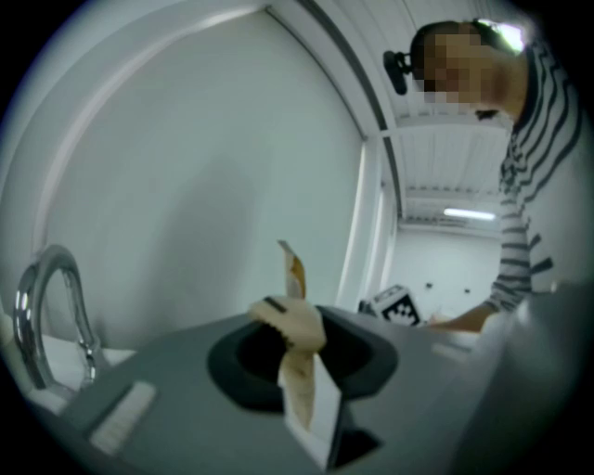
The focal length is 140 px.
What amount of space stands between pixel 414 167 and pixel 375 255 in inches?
64.78

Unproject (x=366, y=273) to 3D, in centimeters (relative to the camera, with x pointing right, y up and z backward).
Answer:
(59.0, -31.1, -112.0)

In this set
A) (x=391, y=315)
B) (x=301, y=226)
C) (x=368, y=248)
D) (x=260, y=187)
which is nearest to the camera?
(x=391, y=315)

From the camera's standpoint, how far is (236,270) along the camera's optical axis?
0.438 metres

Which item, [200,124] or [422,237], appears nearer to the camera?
[200,124]

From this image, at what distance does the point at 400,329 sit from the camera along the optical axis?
0.060 meters

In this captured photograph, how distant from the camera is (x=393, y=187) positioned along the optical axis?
2.155m

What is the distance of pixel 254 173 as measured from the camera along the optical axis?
0.457 meters

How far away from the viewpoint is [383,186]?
204.3 cm

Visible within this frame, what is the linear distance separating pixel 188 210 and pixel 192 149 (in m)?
0.171

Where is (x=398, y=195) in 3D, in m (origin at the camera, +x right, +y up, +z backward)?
(2.242, 0.938, -2.657)

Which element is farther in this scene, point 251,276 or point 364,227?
point 364,227

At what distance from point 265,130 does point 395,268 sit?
444.6cm

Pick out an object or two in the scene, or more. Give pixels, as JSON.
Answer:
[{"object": "tan flat strip", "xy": [297, 314]}]

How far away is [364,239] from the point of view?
44.71 inches

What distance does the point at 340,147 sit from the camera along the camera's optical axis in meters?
0.940

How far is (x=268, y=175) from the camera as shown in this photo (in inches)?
19.80

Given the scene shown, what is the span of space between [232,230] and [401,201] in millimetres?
3619
